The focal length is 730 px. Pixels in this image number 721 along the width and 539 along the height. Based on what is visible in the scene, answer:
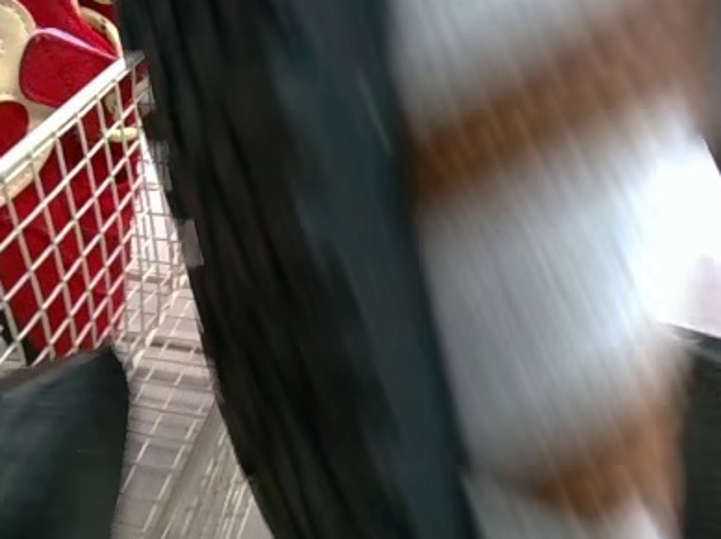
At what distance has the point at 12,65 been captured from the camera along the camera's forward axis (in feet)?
0.729

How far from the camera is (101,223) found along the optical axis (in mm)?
269

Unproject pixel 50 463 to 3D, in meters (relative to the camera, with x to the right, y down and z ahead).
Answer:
(-0.029, 0.018, 0.065)

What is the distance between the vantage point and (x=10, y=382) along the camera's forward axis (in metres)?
0.076

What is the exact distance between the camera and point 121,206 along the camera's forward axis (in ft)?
0.905

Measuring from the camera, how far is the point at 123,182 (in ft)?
0.900

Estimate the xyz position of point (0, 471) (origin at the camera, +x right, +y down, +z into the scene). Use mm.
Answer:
(-31, 17, 60)

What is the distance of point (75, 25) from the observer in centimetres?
22.8

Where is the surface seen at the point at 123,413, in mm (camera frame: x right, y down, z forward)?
(-32, 19, 95)

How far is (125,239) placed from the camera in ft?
0.953

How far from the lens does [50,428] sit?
0.223 ft

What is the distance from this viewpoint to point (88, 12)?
24.8cm
